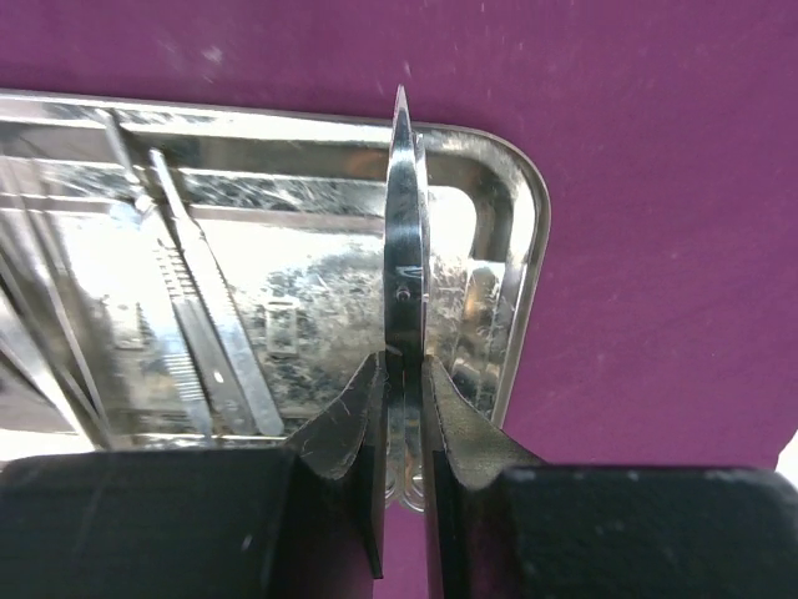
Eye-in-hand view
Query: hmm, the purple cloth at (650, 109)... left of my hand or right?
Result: right
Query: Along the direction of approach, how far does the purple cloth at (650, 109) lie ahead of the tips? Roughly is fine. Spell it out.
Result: seven centimetres
